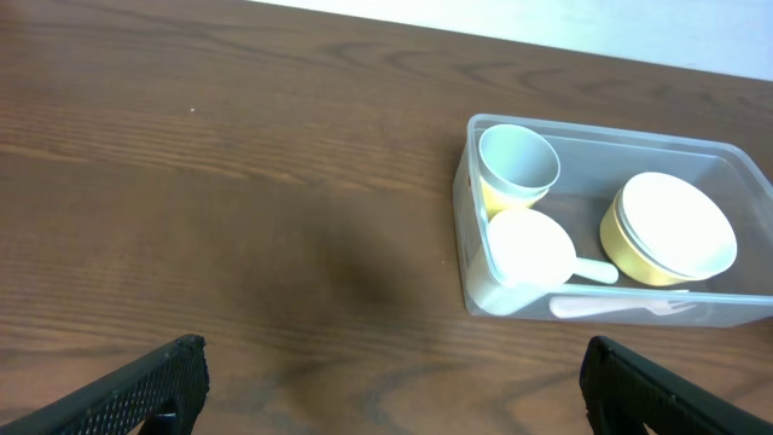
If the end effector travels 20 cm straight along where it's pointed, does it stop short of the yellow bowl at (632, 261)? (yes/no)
Yes
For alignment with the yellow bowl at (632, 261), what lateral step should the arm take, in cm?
Right by 24.4 cm
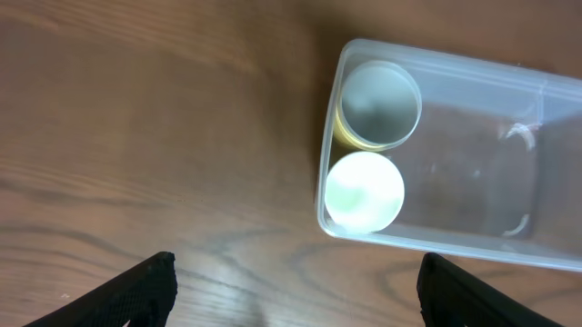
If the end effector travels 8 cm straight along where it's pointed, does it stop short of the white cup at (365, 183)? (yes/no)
Yes
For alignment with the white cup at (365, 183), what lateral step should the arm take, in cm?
Right by 7.5 cm
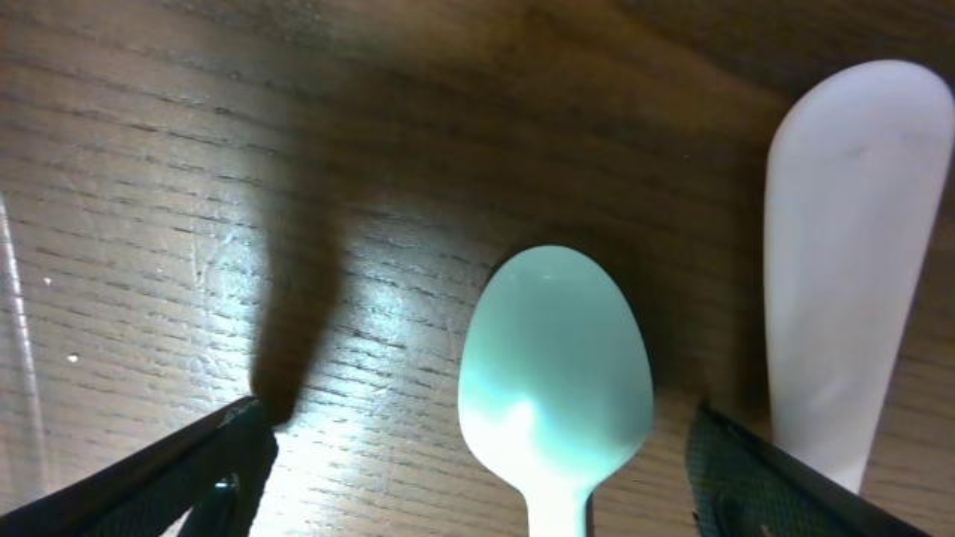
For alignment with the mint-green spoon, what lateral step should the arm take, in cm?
Right by 1.4 cm
